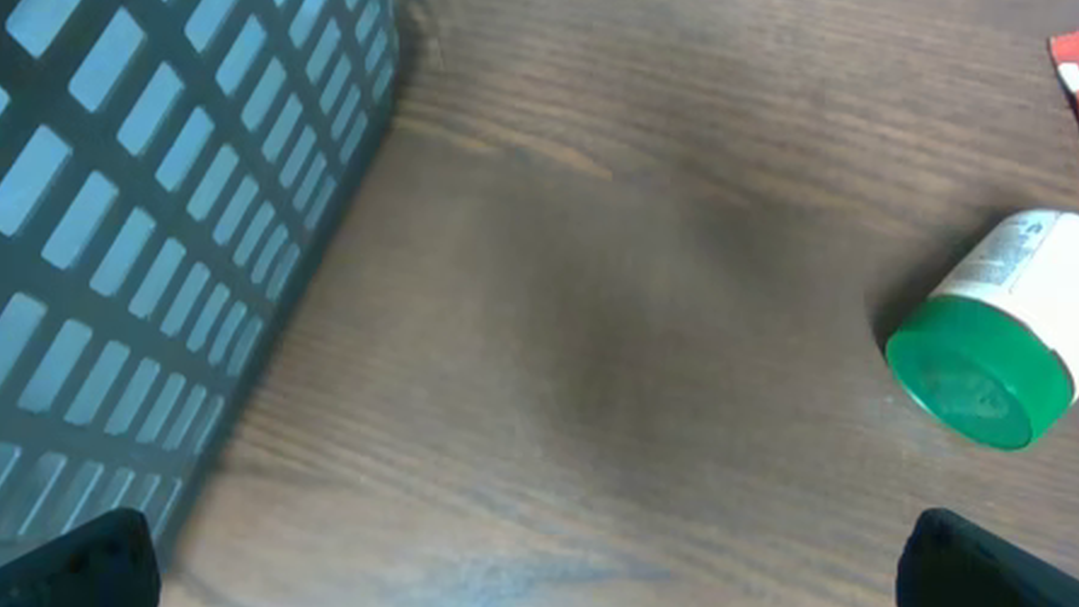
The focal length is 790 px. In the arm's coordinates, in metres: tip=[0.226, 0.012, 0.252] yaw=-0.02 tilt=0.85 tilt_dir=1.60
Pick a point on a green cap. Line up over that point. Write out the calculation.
Green cap: pixel (976, 366)
Where the gripper would land: (553, 585)
Offset right in the picture ~ 0.163 m
Offset up in the picture ~ 0.077 m
Picture right, in the arm's axes = (cos(yaw), sin(yaw)) = (cos(-0.02), sin(-0.02)) = (1.000, -0.020)
Picture up, in the arm's axes = (-sin(yaw), cos(yaw)) = (0.020, 1.000)
Move = offset right * picture right + offset up * picture up = 0.163 * (1.000, -0.020) + 0.077 * (0.020, 1.000) = (0.165, 0.074) m
New position = tip + move = (0.226, 0.012) + (0.165, 0.074) = (0.391, 0.086) m
Distance to move = sqrt(0.165**2 + 0.074**2) = 0.181 m
Lined up before the move (within 0.02 m)? 0.181 >= 0.02, so no
